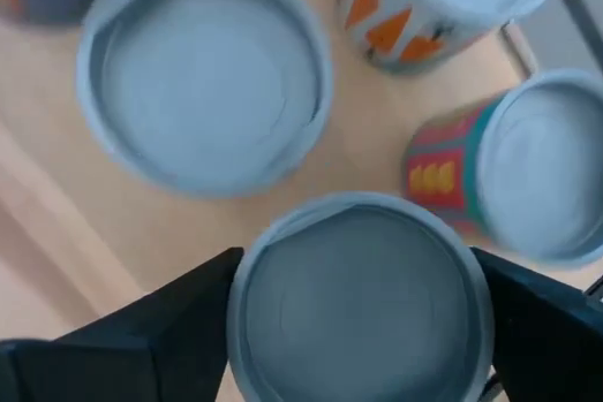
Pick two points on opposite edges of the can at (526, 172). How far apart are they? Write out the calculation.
True span ≈ 5.9 cm
Opposite edges: (498, 244), (569, 70)
Apparent span = √((569 − 498)² + (244 − 70)²) = 188 px
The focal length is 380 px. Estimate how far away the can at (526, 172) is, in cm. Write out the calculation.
Depth = focal length × true span / apparent span = 380 × 5.9 / 188 = 11.9 cm
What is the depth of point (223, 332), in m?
0.087
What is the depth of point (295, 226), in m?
0.092
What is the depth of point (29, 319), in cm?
18.5
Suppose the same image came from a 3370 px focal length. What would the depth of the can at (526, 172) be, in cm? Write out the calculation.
Depth = focal length × true span / apparent span = 3370 × 5.9 / 188 = 105.8 cm
